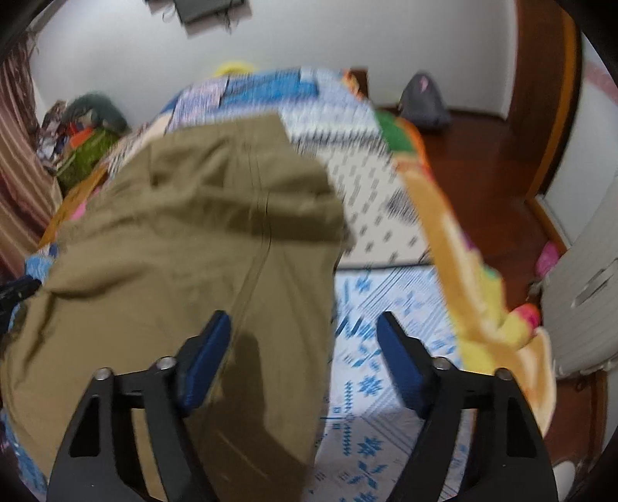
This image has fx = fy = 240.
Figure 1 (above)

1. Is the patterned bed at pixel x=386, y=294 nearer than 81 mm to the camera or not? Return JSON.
{"result": false}
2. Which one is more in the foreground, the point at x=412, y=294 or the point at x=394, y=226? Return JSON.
{"result": "point at x=412, y=294"}
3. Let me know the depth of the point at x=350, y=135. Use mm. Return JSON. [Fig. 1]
{"result_mm": 304}
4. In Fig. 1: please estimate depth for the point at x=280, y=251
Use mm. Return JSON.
{"result_mm": 175}
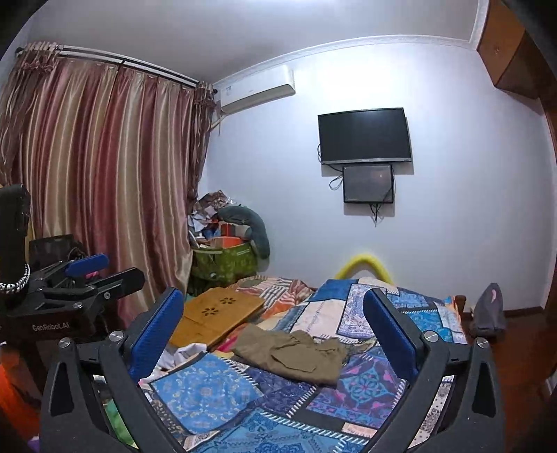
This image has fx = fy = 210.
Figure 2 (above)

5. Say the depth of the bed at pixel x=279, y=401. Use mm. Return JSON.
{"result_mm": 344}
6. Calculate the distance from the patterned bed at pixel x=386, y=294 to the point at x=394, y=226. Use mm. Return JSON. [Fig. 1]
{"result_mm": 71}
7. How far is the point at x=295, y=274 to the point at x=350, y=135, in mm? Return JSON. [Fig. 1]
{"result_mm": 243}
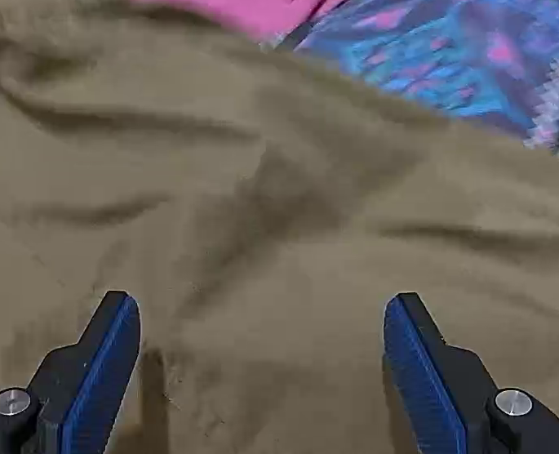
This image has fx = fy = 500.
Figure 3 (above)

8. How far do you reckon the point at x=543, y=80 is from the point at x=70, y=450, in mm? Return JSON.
{"result_mm": 338}
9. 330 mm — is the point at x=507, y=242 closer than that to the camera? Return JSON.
{"result": true}
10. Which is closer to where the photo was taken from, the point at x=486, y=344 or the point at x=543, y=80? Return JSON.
{"result": "point at x=486, y=344"}
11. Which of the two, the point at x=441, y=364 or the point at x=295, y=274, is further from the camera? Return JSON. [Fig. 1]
{"result": "point at x=295, y=274"}
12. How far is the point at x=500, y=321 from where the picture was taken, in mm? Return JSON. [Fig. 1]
{"result_mm": 154}
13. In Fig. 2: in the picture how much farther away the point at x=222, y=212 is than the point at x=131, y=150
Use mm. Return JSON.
{"result_mm": 596}
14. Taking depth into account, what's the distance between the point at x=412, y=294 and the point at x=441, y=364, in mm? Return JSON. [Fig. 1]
{"result_mm": 99}
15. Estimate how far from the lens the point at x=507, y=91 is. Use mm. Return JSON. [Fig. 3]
{"result_mm": 297}
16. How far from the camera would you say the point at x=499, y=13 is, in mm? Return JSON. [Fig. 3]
{"result_mm": 321}
